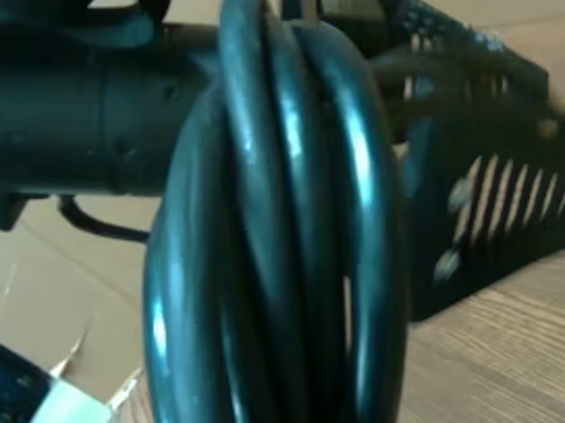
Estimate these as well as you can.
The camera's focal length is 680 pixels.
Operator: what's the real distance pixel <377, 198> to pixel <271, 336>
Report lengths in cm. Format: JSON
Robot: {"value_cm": 1.9}
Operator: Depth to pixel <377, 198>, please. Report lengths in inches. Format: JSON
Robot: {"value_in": 3.0}
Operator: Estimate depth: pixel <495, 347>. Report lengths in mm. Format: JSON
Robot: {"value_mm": 563}
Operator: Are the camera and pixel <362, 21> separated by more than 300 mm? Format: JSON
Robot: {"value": false}
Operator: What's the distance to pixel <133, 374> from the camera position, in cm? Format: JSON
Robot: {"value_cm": 101.7}
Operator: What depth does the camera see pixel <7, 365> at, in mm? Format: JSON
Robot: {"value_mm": 3240}
